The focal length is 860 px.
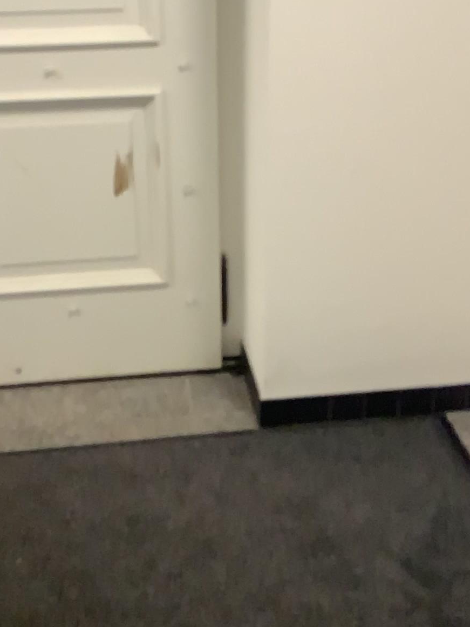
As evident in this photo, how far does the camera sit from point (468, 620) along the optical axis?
6.08 feet

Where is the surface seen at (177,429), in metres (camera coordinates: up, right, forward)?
(-0.32, -0.16, 2.41)

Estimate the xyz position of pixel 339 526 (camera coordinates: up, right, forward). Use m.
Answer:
(-0.50, 0.24, 2.08)

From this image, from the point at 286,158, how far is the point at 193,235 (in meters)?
0.46

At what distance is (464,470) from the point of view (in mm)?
2259

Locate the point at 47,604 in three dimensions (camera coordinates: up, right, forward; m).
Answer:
(-0.61, -0.40, 1.87)

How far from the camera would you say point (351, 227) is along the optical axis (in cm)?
215

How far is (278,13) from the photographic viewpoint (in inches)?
73.4

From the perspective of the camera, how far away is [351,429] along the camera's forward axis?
2.40 meters

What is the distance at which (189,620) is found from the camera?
1.84m

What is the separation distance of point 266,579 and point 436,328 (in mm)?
818

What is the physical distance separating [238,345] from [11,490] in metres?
0.77

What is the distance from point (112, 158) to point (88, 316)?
1.60ft

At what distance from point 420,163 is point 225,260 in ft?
2.11

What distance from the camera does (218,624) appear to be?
183 cm

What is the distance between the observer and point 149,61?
215 centimetres

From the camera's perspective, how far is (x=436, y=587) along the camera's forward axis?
1925 millimetres
